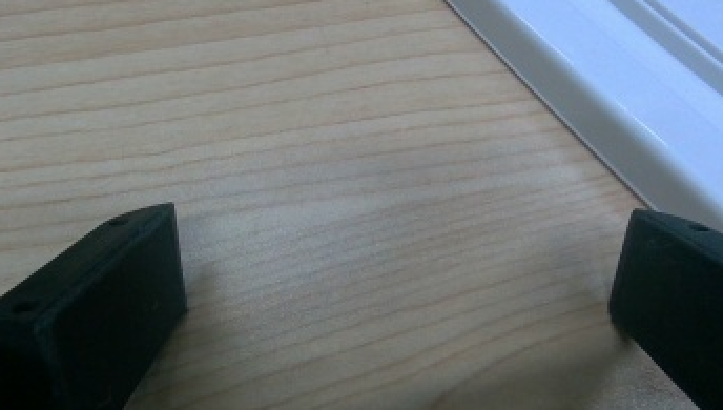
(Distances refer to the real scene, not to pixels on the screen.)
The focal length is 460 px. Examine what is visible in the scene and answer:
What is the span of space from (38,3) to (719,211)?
19.7 centimetres

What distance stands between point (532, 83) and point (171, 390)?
0.396 ft

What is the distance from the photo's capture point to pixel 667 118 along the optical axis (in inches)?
4.66

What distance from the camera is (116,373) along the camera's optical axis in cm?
6.9

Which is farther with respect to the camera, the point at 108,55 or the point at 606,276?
the point at 108,55

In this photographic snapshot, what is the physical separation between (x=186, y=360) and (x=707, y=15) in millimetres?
172

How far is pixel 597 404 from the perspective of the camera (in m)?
0.094

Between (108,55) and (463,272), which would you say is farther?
(108,55)

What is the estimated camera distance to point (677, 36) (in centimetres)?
13.3

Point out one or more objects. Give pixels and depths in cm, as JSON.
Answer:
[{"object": "white lid", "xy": [688, 74], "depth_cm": 12.8}]

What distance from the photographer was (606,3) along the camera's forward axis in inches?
5.50

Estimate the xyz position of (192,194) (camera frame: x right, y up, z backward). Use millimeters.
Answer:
(-42, 3, -113)

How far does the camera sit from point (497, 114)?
0.411ft

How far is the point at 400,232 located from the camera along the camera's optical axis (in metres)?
0.110

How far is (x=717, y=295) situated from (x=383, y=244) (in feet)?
0.208

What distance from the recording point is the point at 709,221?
109mm

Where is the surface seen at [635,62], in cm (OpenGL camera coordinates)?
(7.6, 4.0, -12.7)
